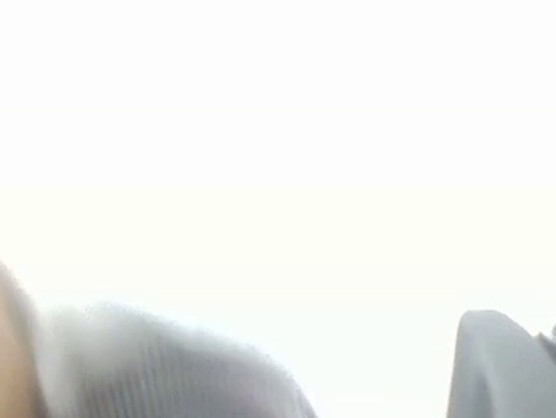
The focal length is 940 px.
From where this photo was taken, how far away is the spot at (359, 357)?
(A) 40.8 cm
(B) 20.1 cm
A
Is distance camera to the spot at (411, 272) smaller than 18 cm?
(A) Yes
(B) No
B
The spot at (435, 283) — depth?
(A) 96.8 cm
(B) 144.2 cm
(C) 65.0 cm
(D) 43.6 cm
D
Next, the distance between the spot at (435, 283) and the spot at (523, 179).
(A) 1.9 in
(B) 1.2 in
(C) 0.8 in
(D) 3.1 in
D
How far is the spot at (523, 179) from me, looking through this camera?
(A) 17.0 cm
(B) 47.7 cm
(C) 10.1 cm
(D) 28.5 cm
B
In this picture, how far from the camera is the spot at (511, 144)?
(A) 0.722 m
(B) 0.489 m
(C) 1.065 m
B
